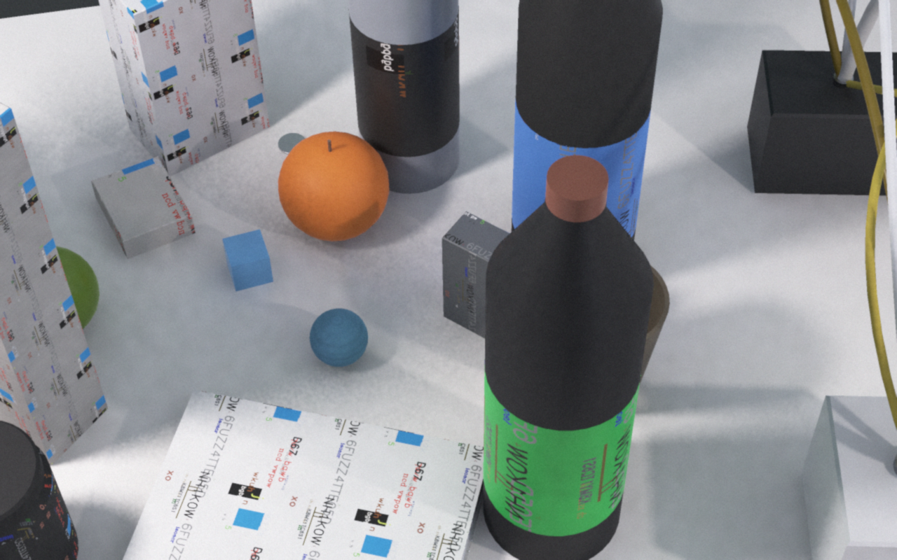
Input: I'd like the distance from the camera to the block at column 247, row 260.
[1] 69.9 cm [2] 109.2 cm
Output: 2
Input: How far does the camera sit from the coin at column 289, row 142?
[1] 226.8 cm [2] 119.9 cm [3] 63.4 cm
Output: 2
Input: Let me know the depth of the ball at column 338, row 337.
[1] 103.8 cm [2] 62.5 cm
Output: 1
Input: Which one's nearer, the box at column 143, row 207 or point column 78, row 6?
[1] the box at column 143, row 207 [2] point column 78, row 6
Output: 1
